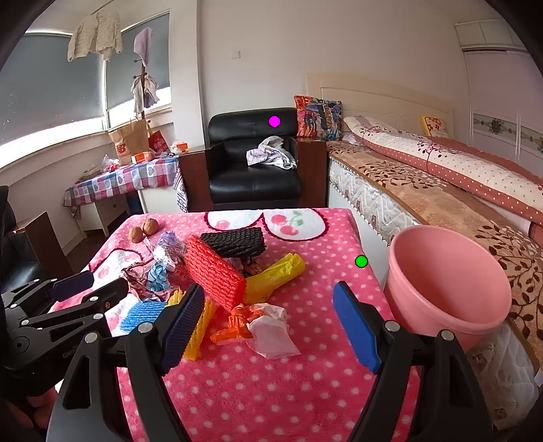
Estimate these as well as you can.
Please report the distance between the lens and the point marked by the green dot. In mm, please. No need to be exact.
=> 271 mm
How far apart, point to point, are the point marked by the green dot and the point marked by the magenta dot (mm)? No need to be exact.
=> 1535 mm
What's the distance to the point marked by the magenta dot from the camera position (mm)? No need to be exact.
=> 1503 mm
